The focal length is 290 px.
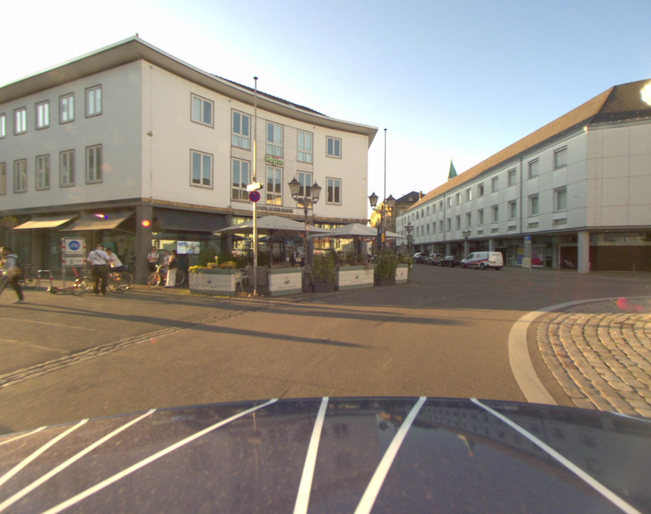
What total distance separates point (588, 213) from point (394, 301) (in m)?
22.8

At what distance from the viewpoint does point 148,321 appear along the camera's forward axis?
7.15 m

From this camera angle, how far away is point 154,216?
14881 millimetres

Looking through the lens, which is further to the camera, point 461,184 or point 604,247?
point 461,184

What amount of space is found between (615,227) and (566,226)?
2969mm

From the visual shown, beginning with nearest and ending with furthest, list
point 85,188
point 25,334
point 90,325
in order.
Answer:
1. point 25,334
2. point 90,325
3. point 85,188

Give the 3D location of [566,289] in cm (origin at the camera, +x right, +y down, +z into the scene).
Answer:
(1037, 139, 1241)

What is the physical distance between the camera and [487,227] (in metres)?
36.2

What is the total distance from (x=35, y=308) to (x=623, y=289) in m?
22.0

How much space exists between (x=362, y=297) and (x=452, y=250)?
4858 cm

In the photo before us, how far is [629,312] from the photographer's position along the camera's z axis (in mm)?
7352

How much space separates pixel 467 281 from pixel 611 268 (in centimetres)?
1827

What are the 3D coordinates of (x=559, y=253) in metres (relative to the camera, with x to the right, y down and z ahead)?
(24.10, -0.35, 29.62)

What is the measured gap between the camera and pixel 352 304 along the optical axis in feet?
30.9

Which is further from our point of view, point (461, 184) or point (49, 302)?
point (461, 184)

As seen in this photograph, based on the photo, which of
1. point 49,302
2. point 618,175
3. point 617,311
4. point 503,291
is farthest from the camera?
point 618,175

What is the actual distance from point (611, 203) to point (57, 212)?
123 feet

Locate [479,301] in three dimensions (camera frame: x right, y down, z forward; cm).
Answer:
(507, 146, 946)

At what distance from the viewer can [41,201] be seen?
1666cm

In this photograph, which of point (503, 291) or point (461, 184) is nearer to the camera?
point (503, 291)

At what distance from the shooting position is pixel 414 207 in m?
71.4

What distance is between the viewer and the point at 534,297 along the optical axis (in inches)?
395

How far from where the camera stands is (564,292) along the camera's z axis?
11.4 metres
